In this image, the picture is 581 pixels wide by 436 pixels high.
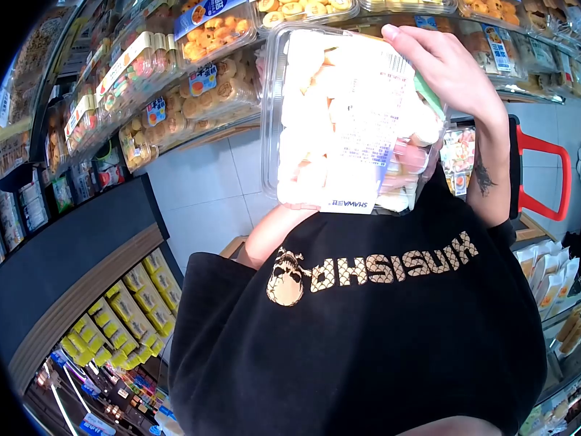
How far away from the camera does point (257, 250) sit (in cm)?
33.1

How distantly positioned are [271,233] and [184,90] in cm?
56.1

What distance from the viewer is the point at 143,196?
1.584 meters

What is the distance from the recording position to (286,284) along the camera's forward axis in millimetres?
217

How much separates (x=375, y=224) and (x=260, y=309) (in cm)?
16.4

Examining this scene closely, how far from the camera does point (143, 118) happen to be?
2.113 feet

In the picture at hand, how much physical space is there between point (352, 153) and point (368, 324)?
0.517 ft

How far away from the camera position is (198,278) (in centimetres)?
26.4

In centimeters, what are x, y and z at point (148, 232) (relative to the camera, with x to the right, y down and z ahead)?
(-123.7, 12.0, 163.8)

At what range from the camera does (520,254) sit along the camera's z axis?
53.1cm

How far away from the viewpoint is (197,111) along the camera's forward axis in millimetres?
574

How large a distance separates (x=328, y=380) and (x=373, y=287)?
9.9 cm

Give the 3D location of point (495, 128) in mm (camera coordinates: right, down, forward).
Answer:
(179, -83, 122)

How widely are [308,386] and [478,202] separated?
0.285m

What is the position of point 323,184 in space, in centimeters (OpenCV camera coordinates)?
(3.5, -3.6, 23.3)

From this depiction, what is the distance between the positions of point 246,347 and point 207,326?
0.066 meters

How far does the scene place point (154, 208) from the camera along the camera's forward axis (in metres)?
1.708

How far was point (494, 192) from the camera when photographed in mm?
180
